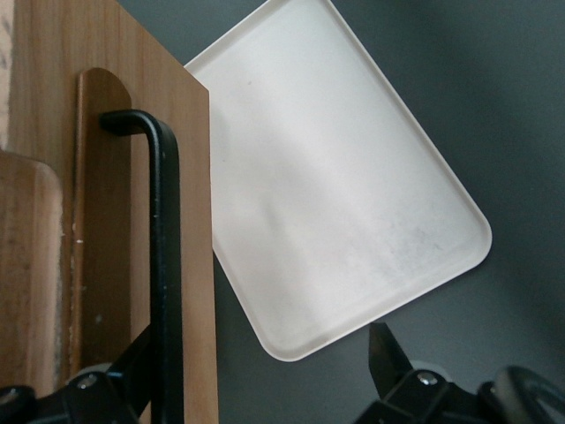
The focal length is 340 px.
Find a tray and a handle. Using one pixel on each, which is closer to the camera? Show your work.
Tray: at (343, 194), depth ≈ 37.9 cm
Handle: at (163, 265), depth ≈ 12.6 cm
Compare the depths: 12.6 < 37.9
Answer: handle
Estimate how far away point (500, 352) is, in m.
0.325
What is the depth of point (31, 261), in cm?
12.0
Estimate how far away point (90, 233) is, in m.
0.134
